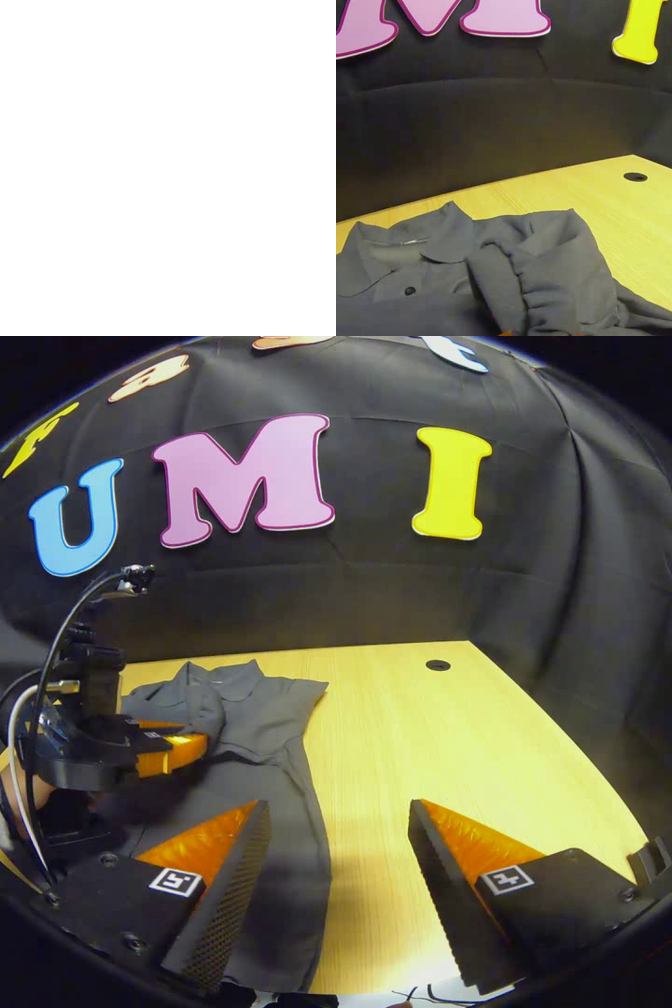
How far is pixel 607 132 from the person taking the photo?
558 millimetres

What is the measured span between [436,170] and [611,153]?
410 mm

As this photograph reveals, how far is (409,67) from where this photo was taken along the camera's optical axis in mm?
353

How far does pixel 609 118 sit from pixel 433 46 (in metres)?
0.396

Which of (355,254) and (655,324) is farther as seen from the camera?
(355,254)

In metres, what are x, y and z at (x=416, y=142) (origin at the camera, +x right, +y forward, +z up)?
(-0.148, 0.424, 0.054)

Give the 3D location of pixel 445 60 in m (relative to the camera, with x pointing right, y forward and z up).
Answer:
(-0.094, 0.366, 0.194)

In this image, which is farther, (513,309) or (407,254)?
(407,254)

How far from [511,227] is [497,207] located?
0.080m

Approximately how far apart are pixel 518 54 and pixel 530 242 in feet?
1.102

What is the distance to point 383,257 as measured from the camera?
1.029 feet

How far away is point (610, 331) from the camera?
0.525 feet

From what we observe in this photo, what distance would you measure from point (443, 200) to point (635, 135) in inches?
19.14

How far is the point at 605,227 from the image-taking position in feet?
1.116

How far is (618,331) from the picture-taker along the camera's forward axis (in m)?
0.158

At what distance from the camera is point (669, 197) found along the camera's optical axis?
0.404m

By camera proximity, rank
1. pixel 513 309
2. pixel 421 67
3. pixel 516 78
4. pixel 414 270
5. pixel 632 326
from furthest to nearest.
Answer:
pixel 516 78
pixel 421 67
pixel 414 270
pixel 632 326
pixel 513 309

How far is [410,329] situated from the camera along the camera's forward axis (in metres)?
0.190

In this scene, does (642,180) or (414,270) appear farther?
(642,180)

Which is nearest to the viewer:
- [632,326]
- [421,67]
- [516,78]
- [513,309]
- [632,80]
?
[513,309]

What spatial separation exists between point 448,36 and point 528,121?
0.755 feet

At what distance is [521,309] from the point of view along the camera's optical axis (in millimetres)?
138

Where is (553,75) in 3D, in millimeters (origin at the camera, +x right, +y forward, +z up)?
(80, 439, 194)
